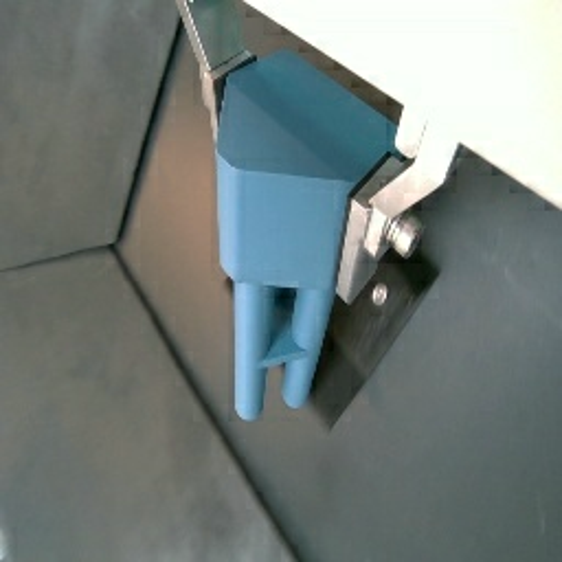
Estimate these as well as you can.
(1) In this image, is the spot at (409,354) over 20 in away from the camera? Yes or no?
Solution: no
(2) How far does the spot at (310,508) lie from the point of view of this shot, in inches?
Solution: 11.9 in
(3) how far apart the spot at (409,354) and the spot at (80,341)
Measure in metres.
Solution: 0.348 m
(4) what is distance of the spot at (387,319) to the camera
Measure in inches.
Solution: 9.4 in
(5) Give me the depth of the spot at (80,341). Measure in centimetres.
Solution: 38.6 cm
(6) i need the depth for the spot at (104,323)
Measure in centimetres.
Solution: 39.2 cm
